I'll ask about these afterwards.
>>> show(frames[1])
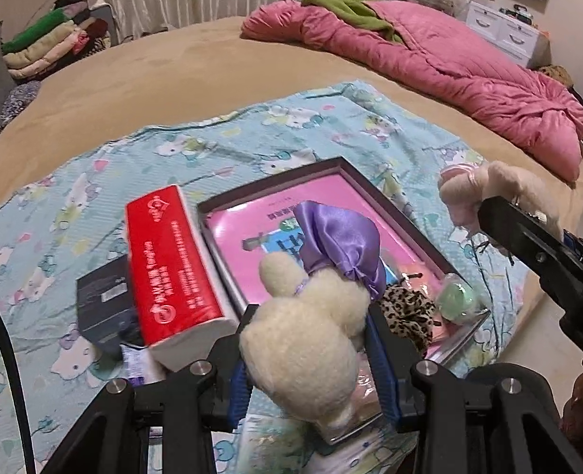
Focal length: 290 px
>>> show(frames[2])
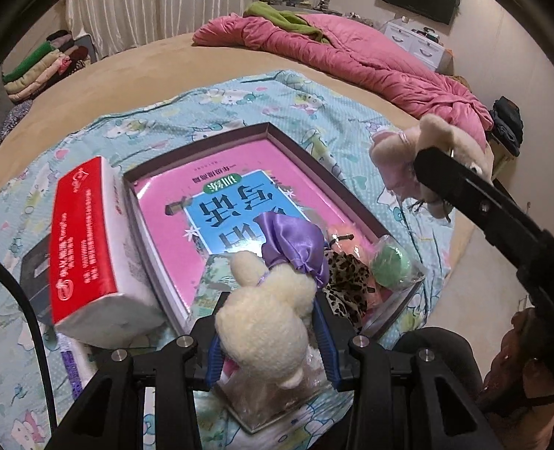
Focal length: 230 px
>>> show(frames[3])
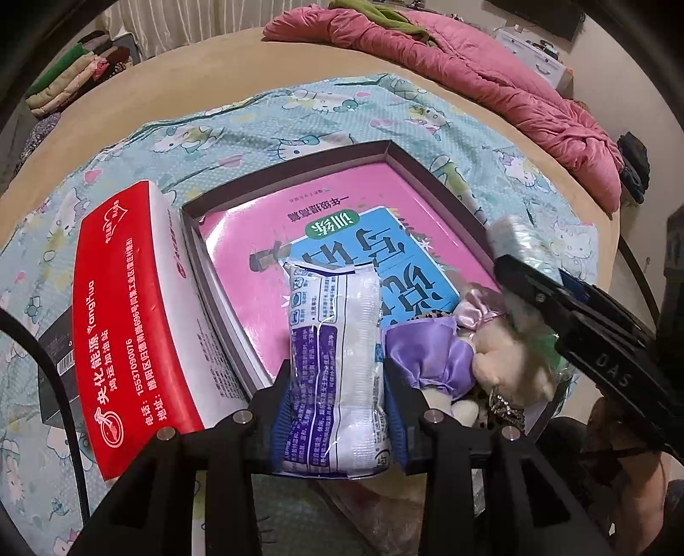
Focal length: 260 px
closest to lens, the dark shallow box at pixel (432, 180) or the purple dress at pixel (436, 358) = The purple dress
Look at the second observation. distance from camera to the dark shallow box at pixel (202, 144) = 11.3 inches
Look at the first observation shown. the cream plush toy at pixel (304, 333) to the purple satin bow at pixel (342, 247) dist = 1.6 inches
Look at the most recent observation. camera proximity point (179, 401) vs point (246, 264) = Point (179, 401)
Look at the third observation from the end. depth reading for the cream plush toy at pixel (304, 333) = 3.5 inches
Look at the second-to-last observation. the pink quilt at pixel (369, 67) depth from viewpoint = 21.0 inches
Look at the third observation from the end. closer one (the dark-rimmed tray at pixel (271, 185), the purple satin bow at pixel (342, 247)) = The purple satin bow
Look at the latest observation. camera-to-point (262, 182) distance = 8.4 inches
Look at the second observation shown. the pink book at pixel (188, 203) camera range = 9.9 inches
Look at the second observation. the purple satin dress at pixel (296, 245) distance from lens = 4.6 inches
